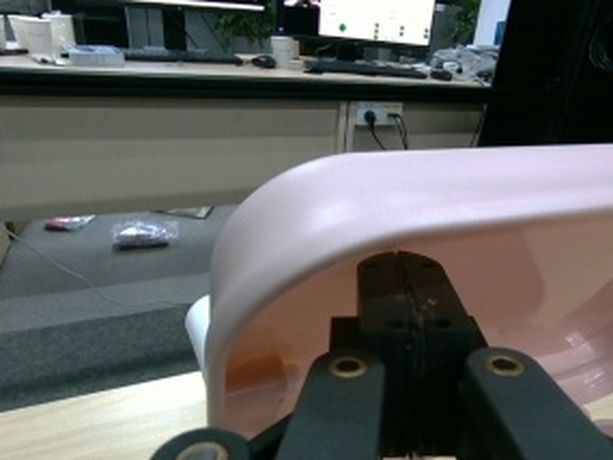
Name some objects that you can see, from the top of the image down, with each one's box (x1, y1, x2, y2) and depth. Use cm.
1. white cup: [43, 13, 75, 52], 128.3 cm
2. white cup: [9, 15, 54, 56], 123.6 cm
3. clear plastic bag: [430, 47, 497, 80], 168.0 cm
4. black keyboard: [305, 60, 426, 80], 135.2 cm
5. white power socket: [355, 101, 402, 127], 152.8 cm
6. clear plastic bag: [45, 215, 95, 232], 197.2 cm
7. clear plastic bag: [112, 219, 179, 249], 189.9 cm

